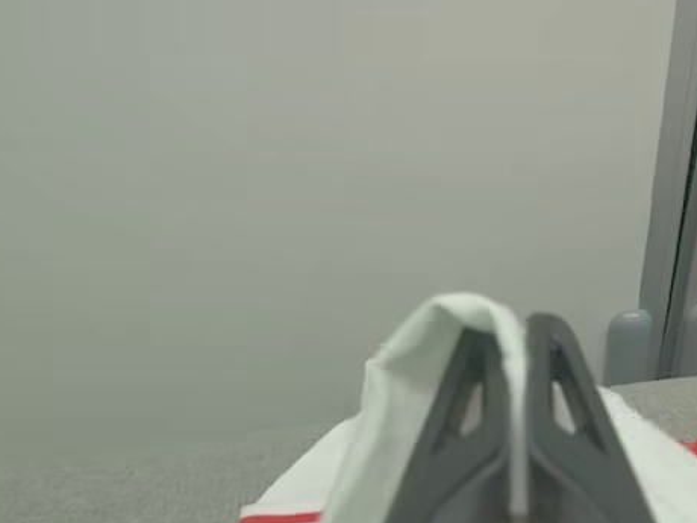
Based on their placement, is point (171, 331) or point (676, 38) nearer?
point (676, 38)

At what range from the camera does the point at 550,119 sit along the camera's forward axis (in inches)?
21.05

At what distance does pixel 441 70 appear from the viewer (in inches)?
20.57

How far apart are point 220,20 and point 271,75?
1.76 inches

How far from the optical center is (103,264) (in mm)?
596

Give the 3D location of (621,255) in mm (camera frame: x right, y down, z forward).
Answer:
(221, -6, 582)

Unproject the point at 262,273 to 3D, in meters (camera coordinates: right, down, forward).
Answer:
(-0.061, 0.009, 0.596)

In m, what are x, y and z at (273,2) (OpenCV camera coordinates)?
(-0.045, -0.166, 0.508)

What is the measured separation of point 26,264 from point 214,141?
0.166 metres

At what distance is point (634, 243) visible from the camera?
22.72 inches

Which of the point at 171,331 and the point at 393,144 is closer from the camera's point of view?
the point at 393,144

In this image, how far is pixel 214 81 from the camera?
53.2 cm

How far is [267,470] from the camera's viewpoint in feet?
1.003

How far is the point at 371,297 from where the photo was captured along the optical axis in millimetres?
602

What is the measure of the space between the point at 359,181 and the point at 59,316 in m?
0.245

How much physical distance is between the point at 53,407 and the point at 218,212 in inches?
8.56

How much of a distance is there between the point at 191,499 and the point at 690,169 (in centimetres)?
45.4

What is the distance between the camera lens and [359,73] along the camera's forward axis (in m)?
0.526

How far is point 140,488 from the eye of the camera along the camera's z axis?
1.009 ft

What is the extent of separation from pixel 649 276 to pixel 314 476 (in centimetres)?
41.6
